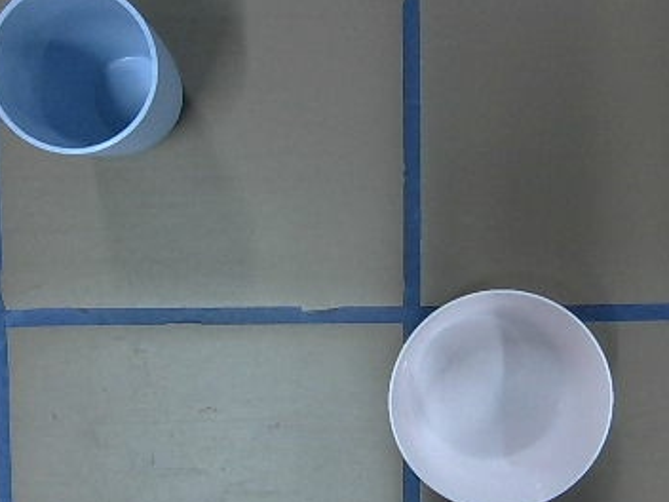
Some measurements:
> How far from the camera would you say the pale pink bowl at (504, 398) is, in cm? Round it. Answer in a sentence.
The distance from the camera to the pale pink bowl at (504, 398) is 50 centimetres.
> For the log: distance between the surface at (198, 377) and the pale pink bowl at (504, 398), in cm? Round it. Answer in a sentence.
Measured point to point, the surface at (198, 377) and the pale pink bowl at (504, 398) are 18 centimetres apart.
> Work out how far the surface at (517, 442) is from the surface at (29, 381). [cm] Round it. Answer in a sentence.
The actual distance between the surface at (517, 442) and the surface at (29, 381) is close to 28 centimetres.
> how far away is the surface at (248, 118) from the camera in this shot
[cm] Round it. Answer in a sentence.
The camera is separated from the surface at (248, 118) by 51 centimetres.
